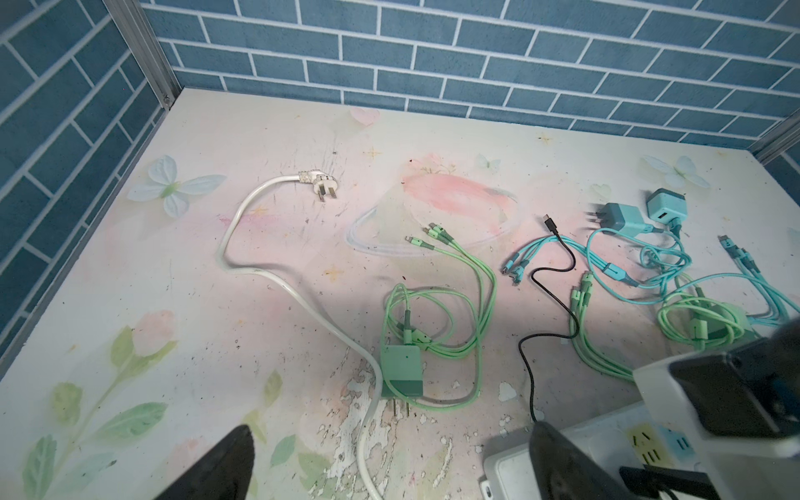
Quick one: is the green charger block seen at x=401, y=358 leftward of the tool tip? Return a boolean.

False

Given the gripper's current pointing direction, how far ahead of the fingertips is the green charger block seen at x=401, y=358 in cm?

15.1 cm.

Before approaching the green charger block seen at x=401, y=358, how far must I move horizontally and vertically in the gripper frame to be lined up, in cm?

Right by 1.5 cm, down by 10.7 cm.

